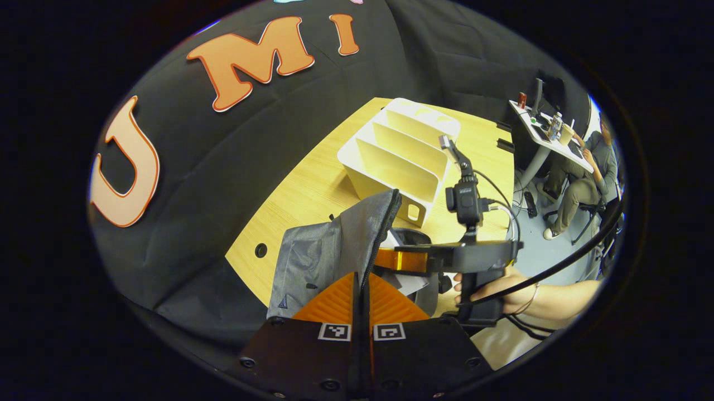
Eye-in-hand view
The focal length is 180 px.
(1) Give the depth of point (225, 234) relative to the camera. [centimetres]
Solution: Approximately 49.7 cm.
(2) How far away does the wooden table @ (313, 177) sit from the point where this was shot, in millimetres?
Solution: About 631 mm.
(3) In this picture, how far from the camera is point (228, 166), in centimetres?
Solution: I'd say 40.5 cm.
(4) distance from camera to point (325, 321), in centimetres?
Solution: Looks like 7.6 cm.
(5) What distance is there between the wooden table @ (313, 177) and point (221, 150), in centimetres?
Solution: Looks like 34.7 cm.
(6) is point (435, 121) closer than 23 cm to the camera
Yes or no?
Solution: no
